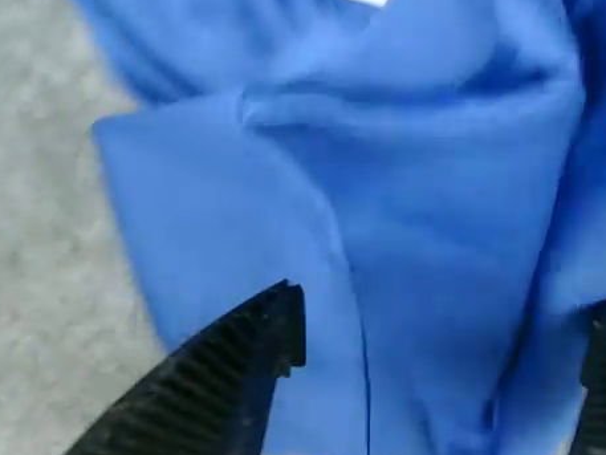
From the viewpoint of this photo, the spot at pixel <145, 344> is 18 centimetres away.
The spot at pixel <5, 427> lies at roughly 21 centimetres from the camera.
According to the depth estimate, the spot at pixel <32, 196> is 16 centimetres from the camera.
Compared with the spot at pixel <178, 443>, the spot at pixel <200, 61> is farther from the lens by 4 centimetres.
